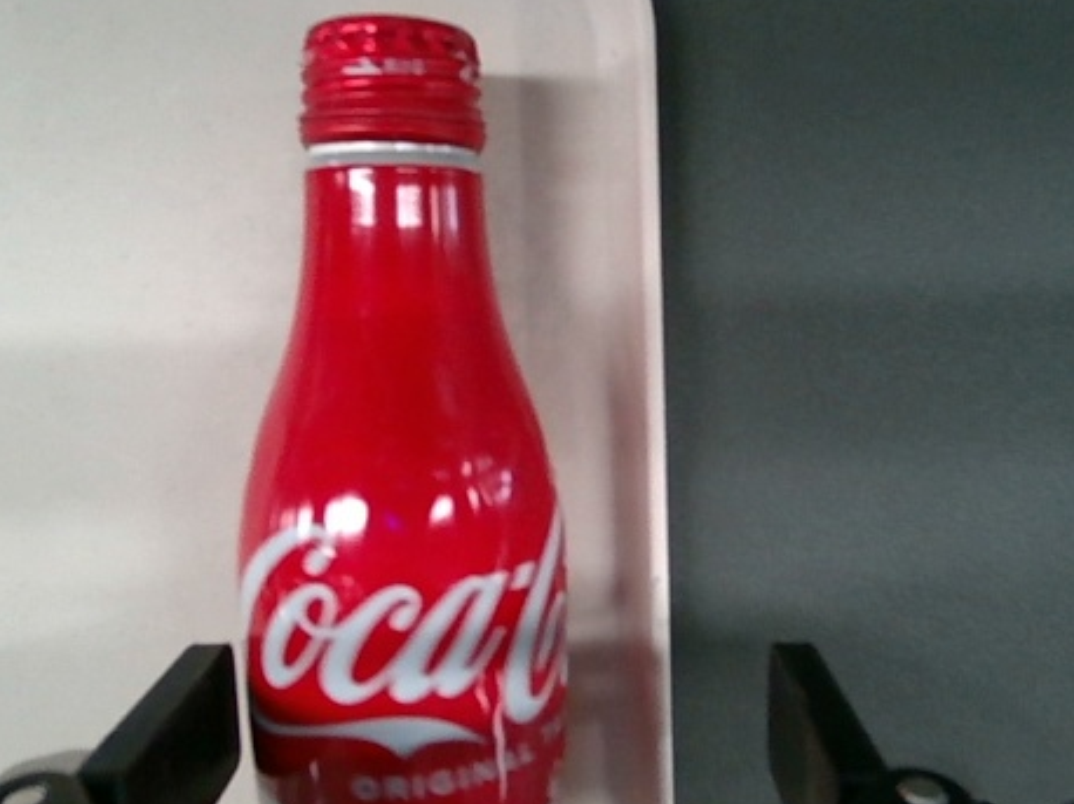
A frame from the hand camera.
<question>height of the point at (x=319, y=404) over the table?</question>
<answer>Roughly 4.5 cm</answer>
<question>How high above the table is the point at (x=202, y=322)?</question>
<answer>Roughly 0.0 cm</answer>
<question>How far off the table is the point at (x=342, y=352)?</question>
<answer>Roughly 4.4 cm</answer>
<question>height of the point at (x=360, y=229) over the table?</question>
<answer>Roughly 4.1 cm</answer>
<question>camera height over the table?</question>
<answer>Roughly 17.7 cm</answer>
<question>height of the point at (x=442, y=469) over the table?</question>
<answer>Roughly 4.9 cm</answer>
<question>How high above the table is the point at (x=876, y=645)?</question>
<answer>Roughly 0.0 cm</answer>
